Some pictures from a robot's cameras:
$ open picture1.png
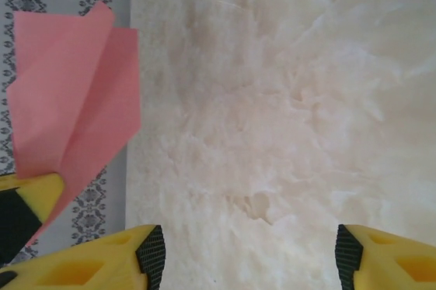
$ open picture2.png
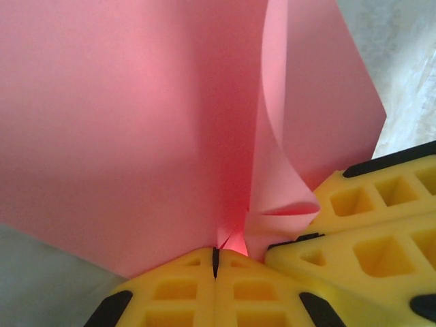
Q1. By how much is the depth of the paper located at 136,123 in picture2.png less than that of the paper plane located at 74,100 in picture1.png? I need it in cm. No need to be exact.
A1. 19 cm

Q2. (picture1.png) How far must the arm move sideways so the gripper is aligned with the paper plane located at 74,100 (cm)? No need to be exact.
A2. Left: 15 cm

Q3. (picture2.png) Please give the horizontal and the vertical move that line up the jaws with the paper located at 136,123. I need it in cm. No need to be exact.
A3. Left: 2 cm and up: 5 cm

